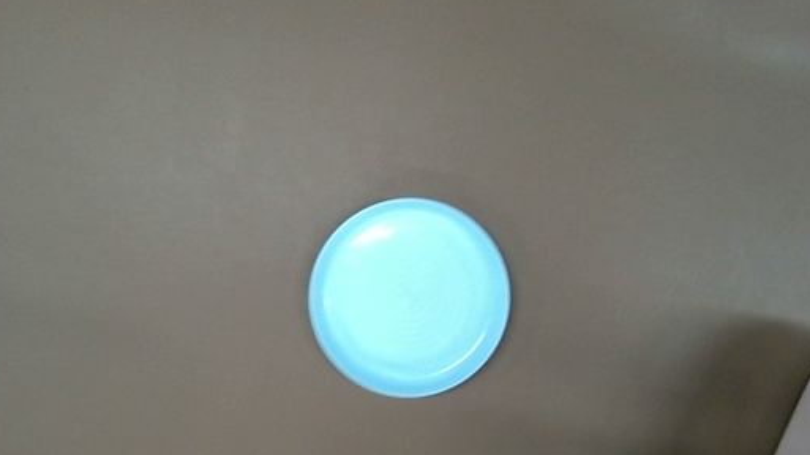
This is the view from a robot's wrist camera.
* **the light blue plate at <409, 286> measured width:** 18.6 centimeters.
* **distance camera to the light blue plate at <409, 286>:** 58.2 centimeters.
